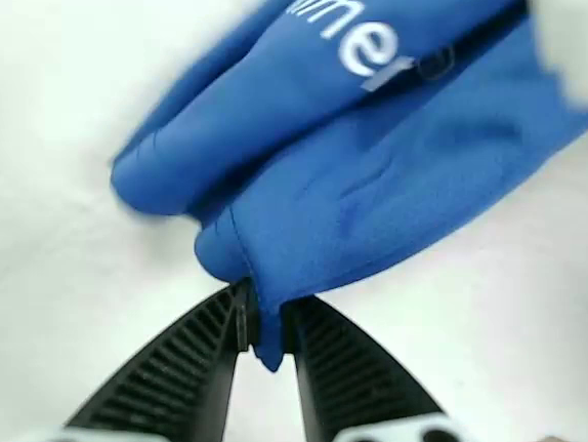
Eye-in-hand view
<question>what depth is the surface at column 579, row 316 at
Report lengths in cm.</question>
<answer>Close to 20.6cm.</answer>
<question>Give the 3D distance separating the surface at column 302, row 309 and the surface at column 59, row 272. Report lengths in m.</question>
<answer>It comes to 0.156m.</answer>
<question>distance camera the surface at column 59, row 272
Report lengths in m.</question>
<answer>Around 0.225m.</answer>
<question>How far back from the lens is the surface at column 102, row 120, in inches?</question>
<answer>7.9in from the camera.</answer>
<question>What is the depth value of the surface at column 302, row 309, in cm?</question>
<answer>It's roughly 12.2cm from the lens.</answer>
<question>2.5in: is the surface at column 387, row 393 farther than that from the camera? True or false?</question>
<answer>True.</answer>
